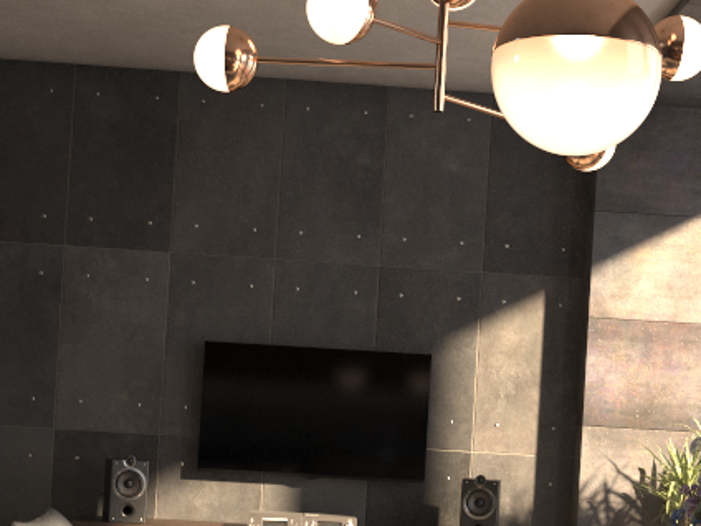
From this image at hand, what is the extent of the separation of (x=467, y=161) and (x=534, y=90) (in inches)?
251

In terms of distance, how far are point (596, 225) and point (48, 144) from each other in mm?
3077

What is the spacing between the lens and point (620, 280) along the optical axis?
26.6 ft

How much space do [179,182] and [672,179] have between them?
275 cm

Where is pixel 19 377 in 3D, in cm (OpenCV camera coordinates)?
(-184, 64, 815)

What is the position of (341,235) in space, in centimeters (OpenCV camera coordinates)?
(-5, -15, 830)

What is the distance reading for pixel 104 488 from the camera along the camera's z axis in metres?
7.79

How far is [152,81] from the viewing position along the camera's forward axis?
329 inches

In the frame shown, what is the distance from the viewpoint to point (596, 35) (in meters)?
1.98

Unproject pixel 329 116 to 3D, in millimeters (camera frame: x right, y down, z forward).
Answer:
(-113, -814, 8366)

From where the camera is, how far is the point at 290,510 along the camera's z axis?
8110 millimetres

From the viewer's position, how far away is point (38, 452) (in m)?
8.11

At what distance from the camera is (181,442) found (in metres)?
8.14

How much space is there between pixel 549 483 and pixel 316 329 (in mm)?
1580

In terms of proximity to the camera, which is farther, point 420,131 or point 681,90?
point 420,131

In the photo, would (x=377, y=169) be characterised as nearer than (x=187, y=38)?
No

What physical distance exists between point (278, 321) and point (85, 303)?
1079 mm

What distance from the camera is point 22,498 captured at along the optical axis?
8085 mm

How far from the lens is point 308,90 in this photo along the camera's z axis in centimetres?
838

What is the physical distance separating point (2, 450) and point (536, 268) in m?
3.16
